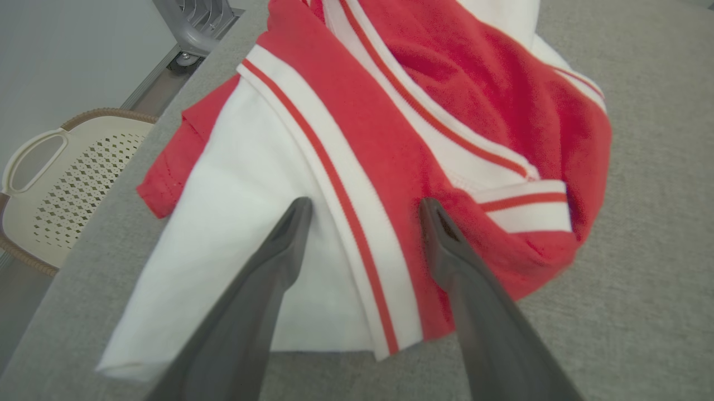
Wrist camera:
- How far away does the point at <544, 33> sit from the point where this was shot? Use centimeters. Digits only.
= 17.4
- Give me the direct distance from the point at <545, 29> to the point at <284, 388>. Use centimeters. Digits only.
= 25.0
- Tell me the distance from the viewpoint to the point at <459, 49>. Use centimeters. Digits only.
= 12.3
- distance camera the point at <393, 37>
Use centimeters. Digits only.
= 12.7
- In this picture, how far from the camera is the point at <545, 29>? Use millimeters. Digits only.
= 176
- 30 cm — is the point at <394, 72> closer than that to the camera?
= yes
